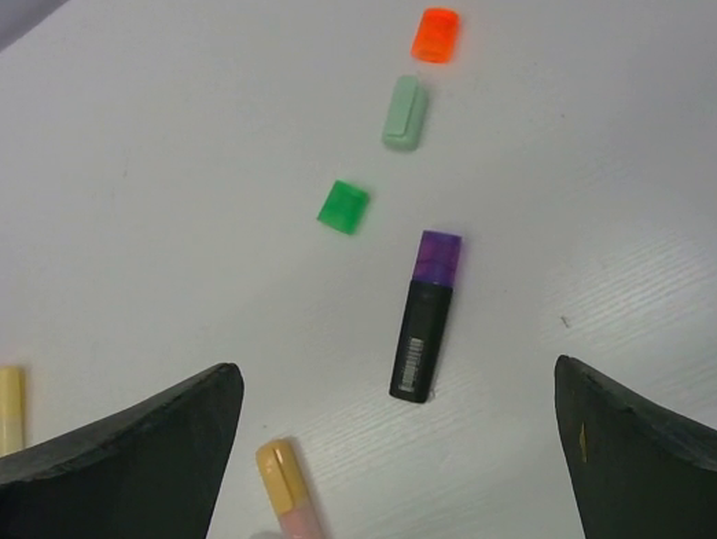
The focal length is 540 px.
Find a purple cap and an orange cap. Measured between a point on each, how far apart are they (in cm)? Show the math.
Purple cap: at (441, 248), depth ≈ 33.1 cm
Orange cap: at (437, 30), depth ≈ 35.6 cm
Difference in the image plane ≈ 14.6 cm
Depth difference = 35.6 - 33.1 = 2.5 cm
Total distance = sqrt(difference in the image plane^2 + depth difference^2) = sqrt(14.6^2 + 2.5^2) = 14.8 cm
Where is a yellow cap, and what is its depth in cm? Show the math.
Location: (276, 458)
Edge pixels: (270, 443), (293, 506)
Apparent size = sqrt((293 - 270)^2 + (506 - 443)^2) = 67 px
Real size ≈ 4.2 cm
Distance = focal length * real size / apparent size = 540 * 4.2 / 67 = 33.9 cm
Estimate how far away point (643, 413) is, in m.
0.10
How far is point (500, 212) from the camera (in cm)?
33.8
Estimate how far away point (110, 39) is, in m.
0.46
